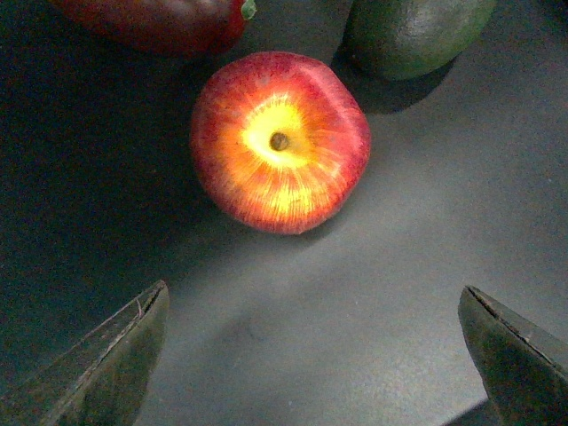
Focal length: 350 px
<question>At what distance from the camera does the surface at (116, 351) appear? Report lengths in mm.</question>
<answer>74 mm.</answer>
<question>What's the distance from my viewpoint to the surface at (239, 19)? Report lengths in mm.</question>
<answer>167 mm.</answer>
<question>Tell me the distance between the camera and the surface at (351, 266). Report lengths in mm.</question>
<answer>190 mm.</answer>
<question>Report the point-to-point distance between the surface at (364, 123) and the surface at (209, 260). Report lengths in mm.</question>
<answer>108 mm.</answer>
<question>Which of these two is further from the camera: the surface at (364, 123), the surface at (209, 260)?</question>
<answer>The surface at (209, 260).</answer>
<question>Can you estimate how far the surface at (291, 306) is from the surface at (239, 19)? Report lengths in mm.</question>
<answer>145 mm.</answer>
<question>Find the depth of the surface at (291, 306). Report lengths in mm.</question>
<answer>188 mm.</answer>
